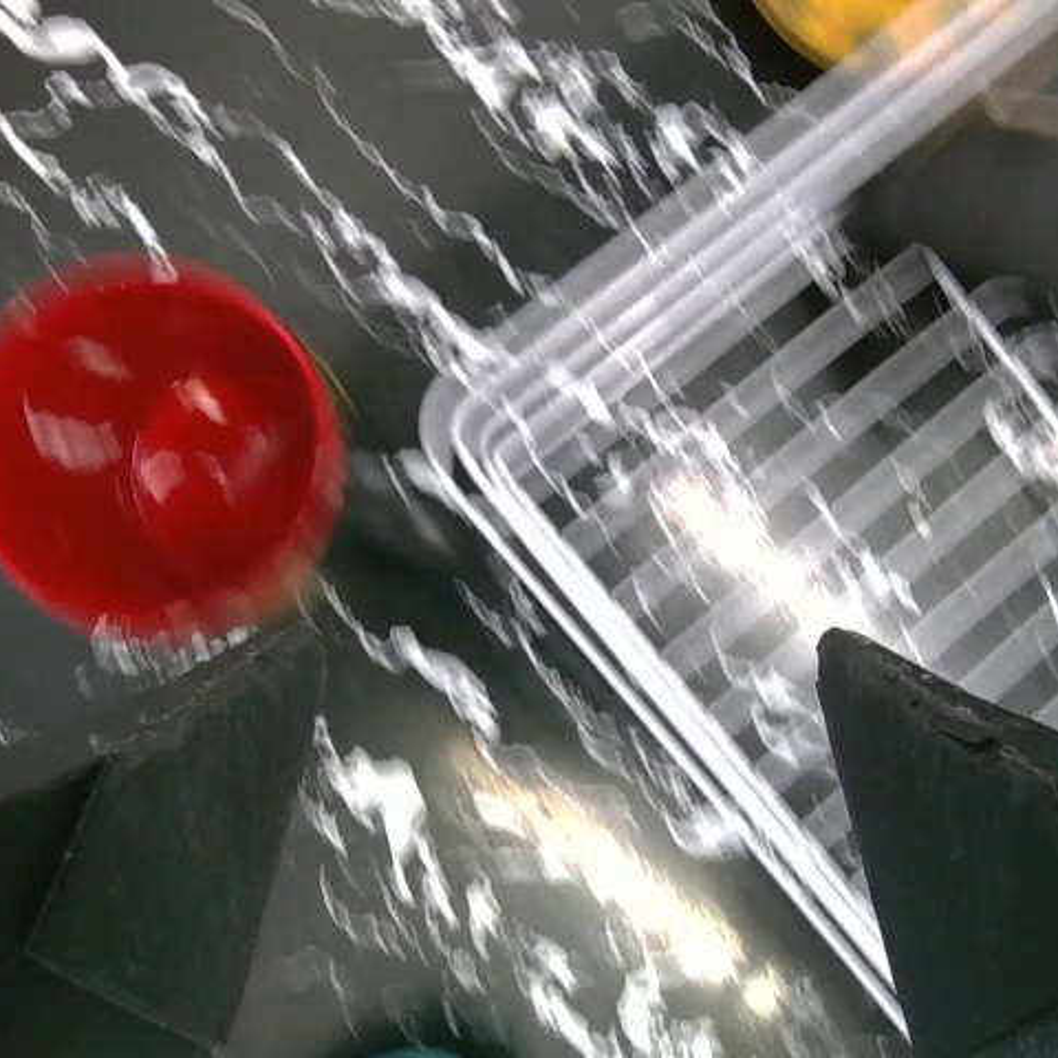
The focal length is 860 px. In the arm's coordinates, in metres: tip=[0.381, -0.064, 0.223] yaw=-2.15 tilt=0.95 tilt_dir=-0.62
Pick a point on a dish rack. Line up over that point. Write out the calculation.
Dish rack: pixel (752, 439)
Going straight down, the gripper lands at: (544, 623)
Gap right in the image ≈ 0.087 m
Gap up in the image ≈ 0.079 m
Image right, in the arm's axes = (cos(yaw), sin(yaw)) = (cos(-2.15), sin(-2.15)) = (-0.547, -0.837)
Image up, in the arm's axes = (-sin(yaw), cos(yaw)) = (0.837, -0.547)
Move = gap right · image right + gap up · image up = 0.087 · (-0.547, -0.837) + 0.079 · (0.837, -0.547) = (0.019, -0.116) m
Goal = tip + move = (0.381, -0.064) + (0.019, -0.116) = (0.400, -0.180) m
Length of the move = √(0.019² + (-0.116)²) = 0.118 m
Lined up already (within 0.02 m)? 0.118 ≥ 0.02, so no
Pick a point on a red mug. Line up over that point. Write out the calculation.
Red mug: pixel (150, 441)
Going straight down, the gripper lands at: (544, 623)
Gap right in the image ≈ -0.153 m
Gap up in the image ≈ 0.068 m
Image right, in the arm's axes = (cos(yaw), sin(yaw)) = (cos(-2.15), sin(-2.15)) = (-0.547, -0.837)
Image up, in the arm's axes = (-sin(yaw), cos(yaw)) = (0.837, -0.547)
Move = gap right · image right + gap up · image up = -0.153 · (-0.547, -0.837) + 0.068 · (0.837, -0.547) = (0.141, 0.091) m
Goal = tip + move = (0.381, -0.064) + (0.141, 0.091) = (0.522, 0.027) m
Length of the move = √(0.141² + 0.091²) = 0.168 m
Lined up already (within 0.02 m)? 0.168 ≥ 0.02, so no
